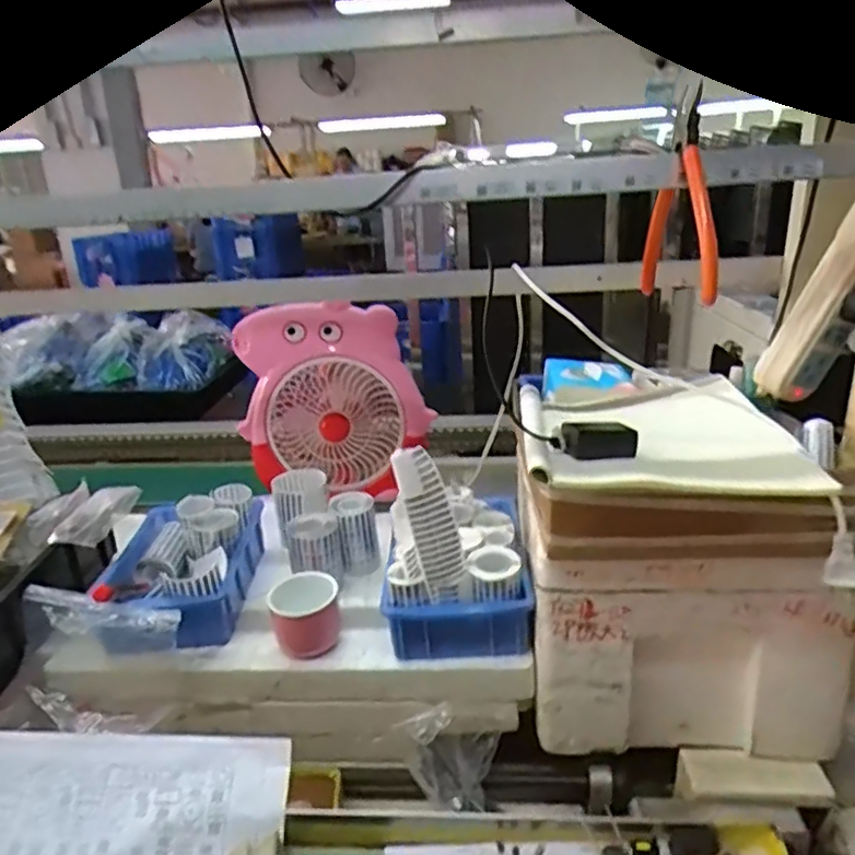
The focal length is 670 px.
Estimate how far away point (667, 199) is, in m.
0.451
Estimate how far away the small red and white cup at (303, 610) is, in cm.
62.0
